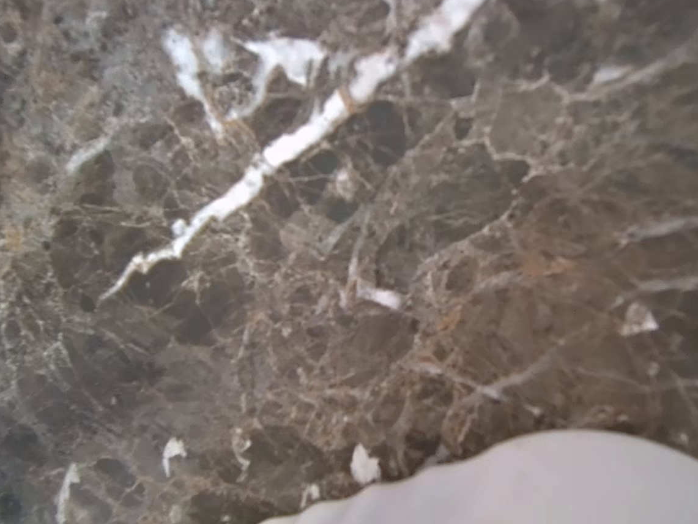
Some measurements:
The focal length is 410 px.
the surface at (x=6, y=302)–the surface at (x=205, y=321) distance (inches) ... 3.1
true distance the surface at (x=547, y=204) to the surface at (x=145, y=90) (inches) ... 4.1
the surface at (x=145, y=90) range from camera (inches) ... 4.7
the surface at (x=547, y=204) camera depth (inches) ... 3.2
